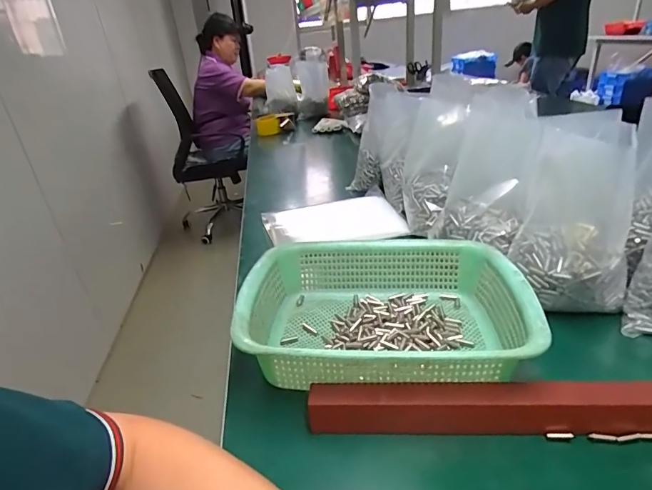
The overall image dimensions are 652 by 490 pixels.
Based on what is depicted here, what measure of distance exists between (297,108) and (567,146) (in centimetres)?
138.7

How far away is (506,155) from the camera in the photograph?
21.90 inches

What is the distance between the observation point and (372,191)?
88.5cm

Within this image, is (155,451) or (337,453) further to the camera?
(337,453)

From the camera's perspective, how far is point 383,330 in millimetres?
479

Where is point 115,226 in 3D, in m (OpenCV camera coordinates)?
(-1.267, -0.114, 2.475)

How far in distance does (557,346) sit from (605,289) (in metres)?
0.094

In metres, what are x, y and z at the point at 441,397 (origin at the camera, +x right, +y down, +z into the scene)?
(0.102, 0.134, 0.362)

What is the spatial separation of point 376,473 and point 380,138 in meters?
0.677

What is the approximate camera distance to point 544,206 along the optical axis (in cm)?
52.5

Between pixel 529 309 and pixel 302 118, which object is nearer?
pixel 529 309

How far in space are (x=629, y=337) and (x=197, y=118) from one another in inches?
88.77

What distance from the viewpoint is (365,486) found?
34.3 cm

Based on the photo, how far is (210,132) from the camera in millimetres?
2242

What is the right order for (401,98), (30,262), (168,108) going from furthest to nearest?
(168,108) > (30,262) > (401,98)

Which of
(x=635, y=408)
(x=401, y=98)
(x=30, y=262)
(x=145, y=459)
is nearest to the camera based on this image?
(x=145, y=459)

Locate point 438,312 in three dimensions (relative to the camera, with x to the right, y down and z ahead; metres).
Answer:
(0.139, 0.083, 0.509)

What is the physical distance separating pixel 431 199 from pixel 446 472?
454 millimetres

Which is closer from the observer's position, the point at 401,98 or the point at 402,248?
the point at 402,248

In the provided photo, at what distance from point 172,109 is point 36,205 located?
928 mm

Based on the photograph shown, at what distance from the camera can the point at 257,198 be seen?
964 mm

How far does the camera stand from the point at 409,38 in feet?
6.136

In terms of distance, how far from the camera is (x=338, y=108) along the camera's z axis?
163.1 cm
